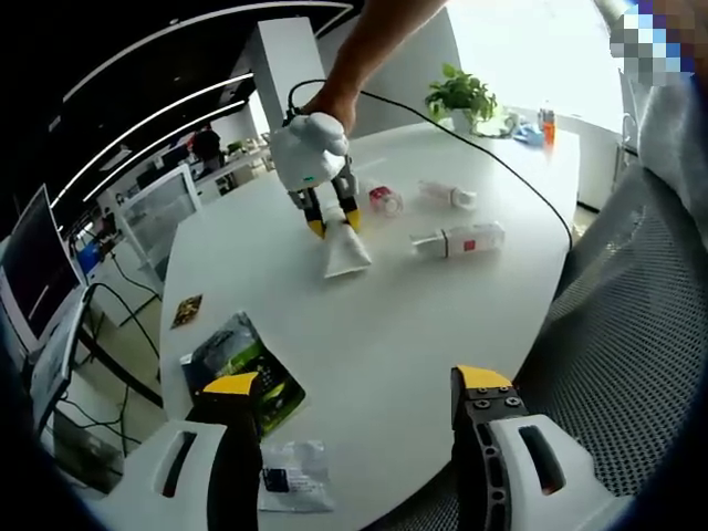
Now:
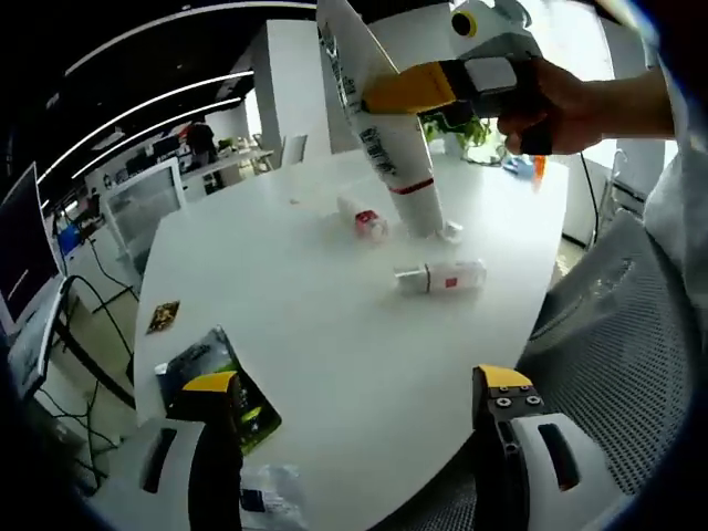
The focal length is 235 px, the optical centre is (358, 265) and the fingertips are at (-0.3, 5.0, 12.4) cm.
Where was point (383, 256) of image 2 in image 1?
[399, 227]
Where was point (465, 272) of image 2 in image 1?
[482, 235]
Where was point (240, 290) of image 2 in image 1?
[261, 276]
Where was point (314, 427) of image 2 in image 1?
[339, 399]
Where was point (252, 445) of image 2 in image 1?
[277, 422]
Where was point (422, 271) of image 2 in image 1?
[439, 237]
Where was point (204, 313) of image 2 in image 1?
[226, 302]
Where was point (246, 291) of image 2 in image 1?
[266, 276]
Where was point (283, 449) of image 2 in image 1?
[308, 424]
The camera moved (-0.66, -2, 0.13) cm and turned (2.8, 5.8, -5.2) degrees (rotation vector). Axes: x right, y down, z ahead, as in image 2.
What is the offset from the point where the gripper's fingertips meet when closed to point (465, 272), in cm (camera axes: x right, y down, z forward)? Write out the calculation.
In image 1: (482, 235)
Lens distortion: too large to triangulate
Depth by eye ≈ 26.8 cm
Right of the camera ≈ 13.1 cm
Down from the camera ≈ 0.9 cm
Offset = (right, down, depth) - fingertips = (13.1, 0.9, 26.8) - (-0.3, 5.0, 12.4) = (13.4, -4.1, 14.4) cm
Between the fingers? no
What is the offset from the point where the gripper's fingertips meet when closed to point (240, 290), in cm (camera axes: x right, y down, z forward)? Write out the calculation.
In image 1: (261, 276)
Lens distortion: too large to triangulate
Depth by eye ≈ 31.4 cm
Right of the camera ≈ -17.4 cm
Down from the camera ≈ 3.7 cm
Offset = (right, down, depth) - fingertips = (-17.4, 3.7, 31.4) - (-0.3, 5.0, 12.4) = (-17.1, -1.3, 19.0) cm
Between the fingers? no
